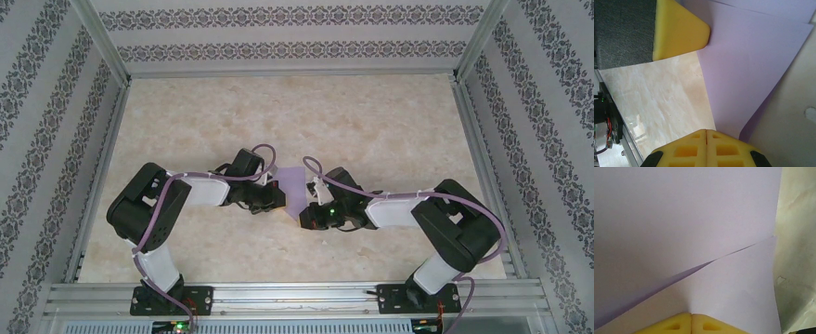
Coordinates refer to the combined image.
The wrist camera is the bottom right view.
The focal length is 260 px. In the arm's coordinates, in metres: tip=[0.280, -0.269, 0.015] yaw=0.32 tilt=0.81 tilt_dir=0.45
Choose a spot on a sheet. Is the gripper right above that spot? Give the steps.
Sheet: pixel (646, 184)
Going straight down, the gripper lands at: (687, 324)
Error right in the image ≈ -0.015 m
Error up in the image ≈ 0.053 m
Image right, in the arm's axes = (cos(yaw), sin(yaw)) = (cos(0.32), sin(0.32)) = (0.949, 0.315)
Image up, in the arm's axes = (-sin(yaw), cos(yaw)) = (-0.315, 0.949)
Move = error right × image right + error up × image up = -0.015 × (0.949, 0.315) + 0.053 × (-0.315, 0.949) = (-0.031, 0.046) m
Target = tip + move = (0.280, -0.269) + (-0.031, 0.046) = (0.249, -0.223) m
Distance to move = √((-0.031)² + 0.046²) = 0.055 m
Lined up (within 0.02 m)? 0.055 ≥ 0.02, so no
